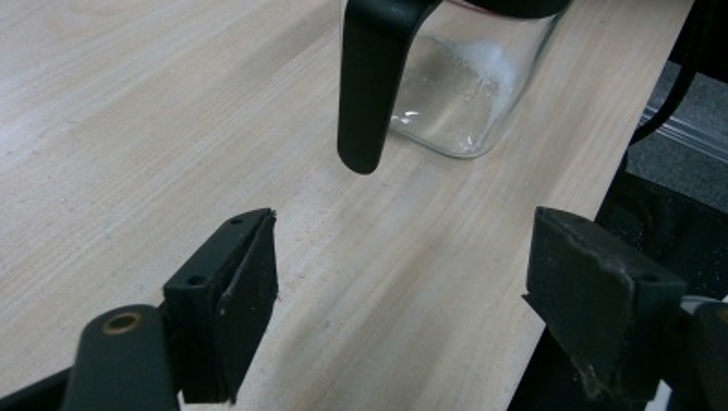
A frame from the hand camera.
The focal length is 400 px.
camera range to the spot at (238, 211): 14.9 centimeters
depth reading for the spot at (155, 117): 16.9 centimeters
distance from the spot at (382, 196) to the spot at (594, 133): 10.5 centimeters
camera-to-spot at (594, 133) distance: 17.9 centimeters
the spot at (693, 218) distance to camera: 26.3 centimeters
